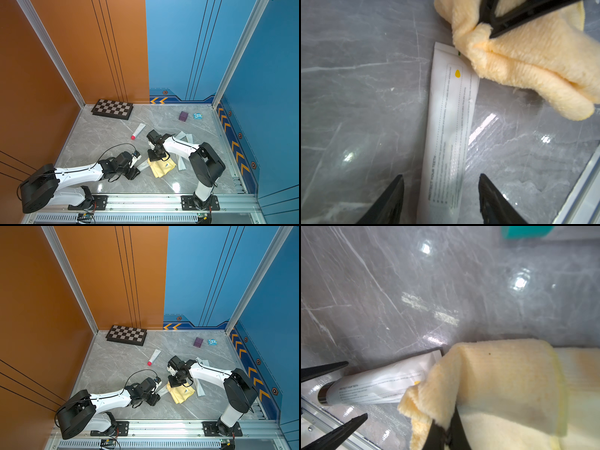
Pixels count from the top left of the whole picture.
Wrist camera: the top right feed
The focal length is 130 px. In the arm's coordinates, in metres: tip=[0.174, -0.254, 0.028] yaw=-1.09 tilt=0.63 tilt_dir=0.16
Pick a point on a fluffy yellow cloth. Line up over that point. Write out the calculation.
Fluffy yellow cloth: at (528, 63)
Where the gripper would land: (443, 181)
Gap right in the image ~ 0.055 m
Gap up in the image ~ 0.079 m
Image right, in the arm's axes = (cos(yaw), sin(yaw)) = (cos(-1.09), sin(-1.09)) = (0.462, -0.887)
Image up, in the arm's axes = (-sin(yaw), cos(yaw)) = (0.887, 0.462)
Move = gap right * image right + gap up * image up = 0.055 * (0.462, -0.887) + 0.079 * (0.887, 0.462) = (0.095, -0.012) m
New position = tip + move = (0.174, -0.254) + (0.095, -0.012) = (0.269, -0.266) m
Length of the move = sqrt(0.095**2 + (-0.012)**2) = 0.096 m
Already lined up (within 0.02 m)? 0.096 >= 0.02, so no
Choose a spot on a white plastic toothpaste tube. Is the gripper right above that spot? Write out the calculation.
White plastic toothpaste tube: at (451, 126)
Where the gripper would land: (443, 181)
Gap right in the image ~ 0.006 m
Gap up in the image ~ 0.038 m
Image right, in the arm's axes = (cos(yaw), sin(yaw)) = (cos(-1.09), sin(-1.09)) = (0.462, -0.887)
Image up, in the arm's axes = (-sin(yaw), cos(yaw)) = (0.887, 0.462)
Move = gap right * image right + gap up * image up = 0.006 * (0.462, -0.887) + 0.038 * (0.887, 0.462) = (0.036, 0.012) m
New position = tip + move = (0.174, -0.254) + (0.036, 0.012) = (0.210, -0.242) m
Length of the move = sqrt(0.036**2 + 0.012**2) = 0.038 m
Lined up (within 0.02 m)? 0.038 >= 0.02, so no
